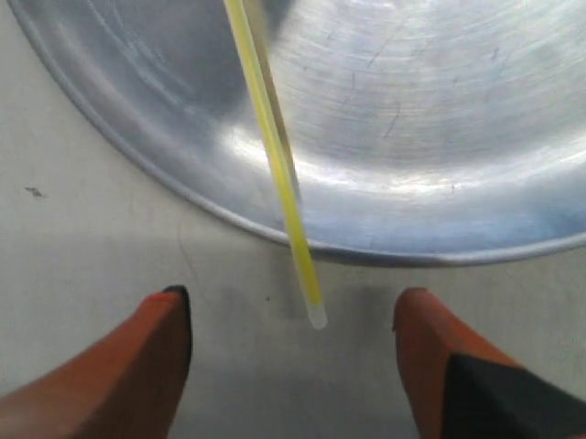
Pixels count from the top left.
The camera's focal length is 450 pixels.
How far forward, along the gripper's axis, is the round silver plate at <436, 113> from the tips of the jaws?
3.0 cm.
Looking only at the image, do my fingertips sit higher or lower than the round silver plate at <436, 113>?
Lower.
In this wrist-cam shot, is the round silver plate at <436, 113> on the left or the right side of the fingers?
Right.
